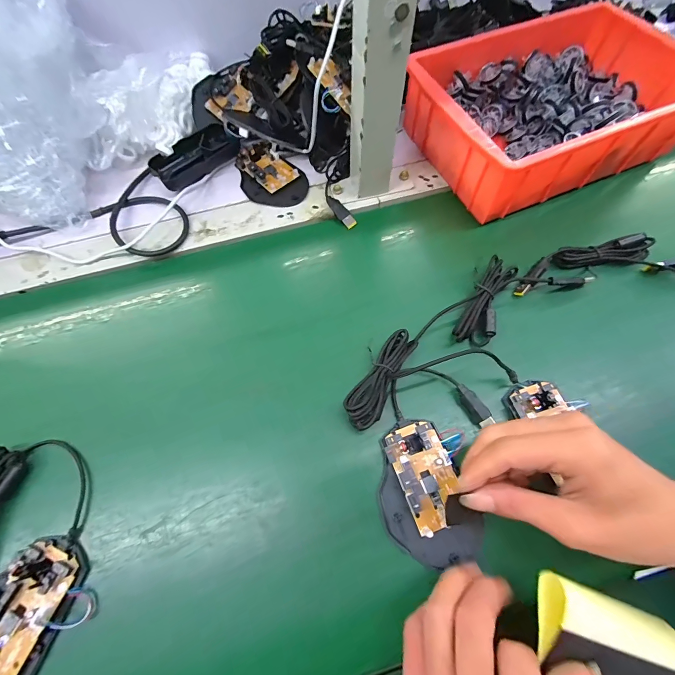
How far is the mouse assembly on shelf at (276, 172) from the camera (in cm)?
41.3
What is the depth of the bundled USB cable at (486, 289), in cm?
33.6
